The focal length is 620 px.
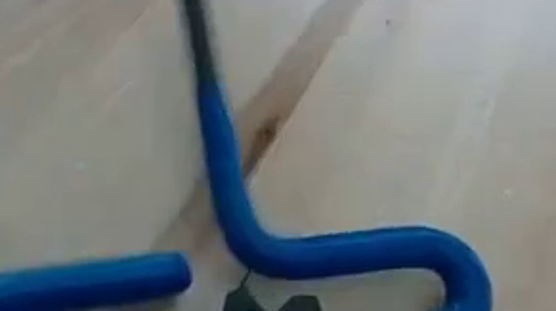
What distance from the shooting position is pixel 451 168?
121 mm

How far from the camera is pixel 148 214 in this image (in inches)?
3.87

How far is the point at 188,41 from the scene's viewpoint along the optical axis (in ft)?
0.388

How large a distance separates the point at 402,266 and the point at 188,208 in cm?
3.9

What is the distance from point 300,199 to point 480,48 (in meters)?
0.059

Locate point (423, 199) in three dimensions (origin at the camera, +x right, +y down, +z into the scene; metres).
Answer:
(0.026, 0.008, 0.116)

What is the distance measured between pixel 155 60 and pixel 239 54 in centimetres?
1.6

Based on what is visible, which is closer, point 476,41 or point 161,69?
point 161,69

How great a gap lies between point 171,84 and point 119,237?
0.031 metres

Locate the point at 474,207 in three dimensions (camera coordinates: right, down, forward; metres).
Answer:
(0.036, 0.010, 0.118)

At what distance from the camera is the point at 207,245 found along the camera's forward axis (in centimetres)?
9.8

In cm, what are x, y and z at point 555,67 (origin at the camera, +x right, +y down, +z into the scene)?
(6.0, -1.8, 14.4)

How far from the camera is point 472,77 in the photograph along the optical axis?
0.443 feet

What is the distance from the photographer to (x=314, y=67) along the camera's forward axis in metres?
0.124

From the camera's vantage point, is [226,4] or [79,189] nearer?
[79,189]

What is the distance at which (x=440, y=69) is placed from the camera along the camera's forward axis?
13.3 centimetres

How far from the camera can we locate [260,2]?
0.129m

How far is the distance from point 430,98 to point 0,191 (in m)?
0.083

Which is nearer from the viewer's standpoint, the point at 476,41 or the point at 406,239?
the point at 406,239

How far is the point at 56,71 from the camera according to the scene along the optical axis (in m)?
0.107

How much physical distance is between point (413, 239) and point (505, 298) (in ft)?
0.060
